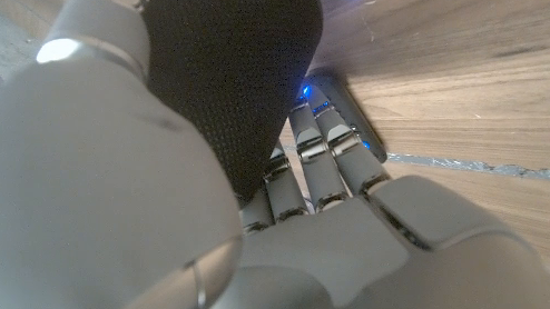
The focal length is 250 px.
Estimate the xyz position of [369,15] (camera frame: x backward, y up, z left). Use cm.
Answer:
(-16.2, 8.5, -6.3)

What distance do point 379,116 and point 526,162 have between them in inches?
4.88

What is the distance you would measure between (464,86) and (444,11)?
2.32 inches

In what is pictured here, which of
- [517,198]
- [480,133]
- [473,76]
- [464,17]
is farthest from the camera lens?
[517,198]

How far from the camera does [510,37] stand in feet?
0.433

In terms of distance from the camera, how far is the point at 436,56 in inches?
6.40

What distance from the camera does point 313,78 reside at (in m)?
0.229

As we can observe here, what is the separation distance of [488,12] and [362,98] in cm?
11.5

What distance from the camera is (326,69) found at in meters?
0.227

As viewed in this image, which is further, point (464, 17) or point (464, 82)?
point (464, 82)

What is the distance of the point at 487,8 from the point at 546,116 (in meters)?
0.091

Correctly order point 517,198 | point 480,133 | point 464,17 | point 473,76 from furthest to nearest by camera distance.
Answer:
point 517,198, point 480,133, point 473,76, point 464,17

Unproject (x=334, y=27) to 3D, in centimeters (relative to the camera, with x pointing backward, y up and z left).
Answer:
(-18.4, 8.8, -4.5)

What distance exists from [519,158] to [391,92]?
0.391 ft

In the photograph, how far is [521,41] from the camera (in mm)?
131

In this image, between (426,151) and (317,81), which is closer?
(317,81)

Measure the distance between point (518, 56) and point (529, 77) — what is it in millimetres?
17

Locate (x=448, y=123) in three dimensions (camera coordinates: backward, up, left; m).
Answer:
(-0.209, 0.025, -0.151)

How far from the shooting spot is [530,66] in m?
0.139

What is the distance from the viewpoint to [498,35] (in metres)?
0.134

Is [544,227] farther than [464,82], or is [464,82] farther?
[544,227]

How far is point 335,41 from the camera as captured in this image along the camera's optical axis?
19.4cm

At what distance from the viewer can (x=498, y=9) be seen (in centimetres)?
12.4
